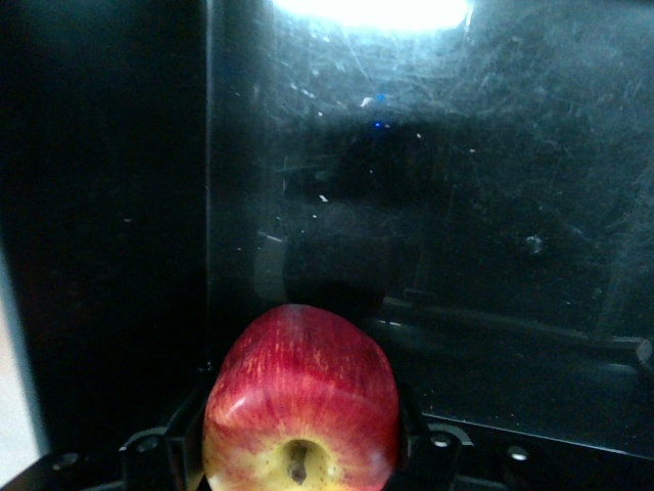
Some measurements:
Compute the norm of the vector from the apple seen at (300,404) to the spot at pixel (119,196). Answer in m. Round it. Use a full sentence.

The distance from the apple seen at (300,404) to the spot at pixel (119,196) is 0.09 m.

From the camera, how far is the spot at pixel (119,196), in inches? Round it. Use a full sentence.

The camera sees the spot at pixel (119,196) at a depth of 5 in.

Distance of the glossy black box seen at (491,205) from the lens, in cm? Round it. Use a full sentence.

The camera is separated from the glossy black box seen at (491,205) by 17 cm.

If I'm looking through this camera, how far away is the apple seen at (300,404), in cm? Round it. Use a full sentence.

The distance from the camera to the apple seen at (300,404) is 12 cm.

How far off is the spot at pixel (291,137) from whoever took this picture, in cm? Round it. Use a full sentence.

From the lens, the spot at pixel (291,137) is about 17 cm away.

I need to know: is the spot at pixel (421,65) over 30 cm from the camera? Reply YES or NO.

NO

